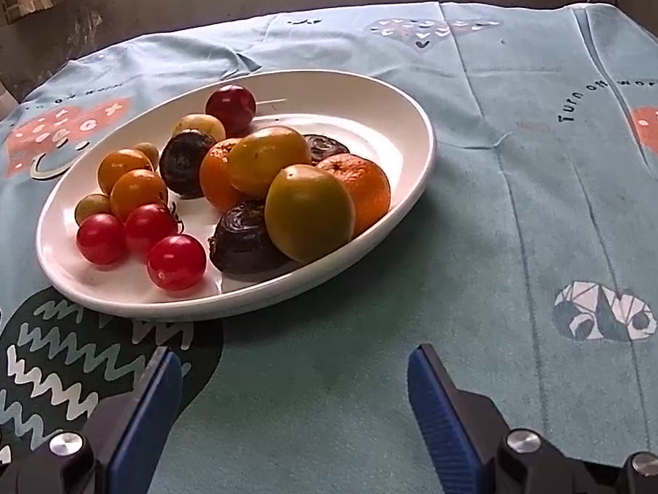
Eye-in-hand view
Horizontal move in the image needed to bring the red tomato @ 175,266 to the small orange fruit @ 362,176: right.
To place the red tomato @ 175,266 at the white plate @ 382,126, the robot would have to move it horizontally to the right in the image.
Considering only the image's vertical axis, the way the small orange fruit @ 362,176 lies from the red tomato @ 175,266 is up.
